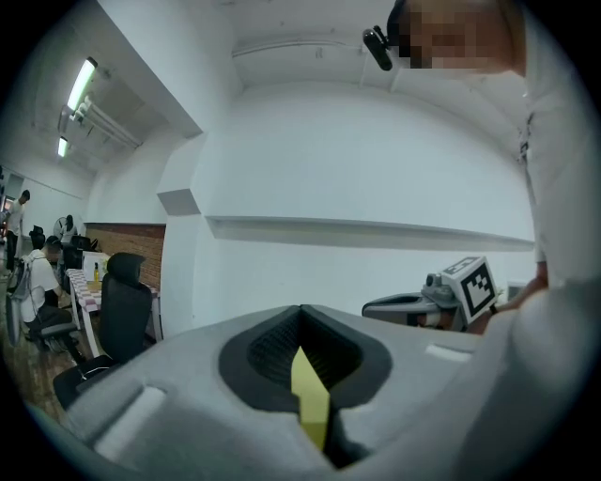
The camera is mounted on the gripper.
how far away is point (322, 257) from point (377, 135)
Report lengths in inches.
42.1
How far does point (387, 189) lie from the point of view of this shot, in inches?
33.1
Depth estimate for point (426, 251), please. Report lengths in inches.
35.3
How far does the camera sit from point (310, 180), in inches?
35.2
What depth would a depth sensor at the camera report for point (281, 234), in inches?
40.4
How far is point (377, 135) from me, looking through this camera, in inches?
35.9
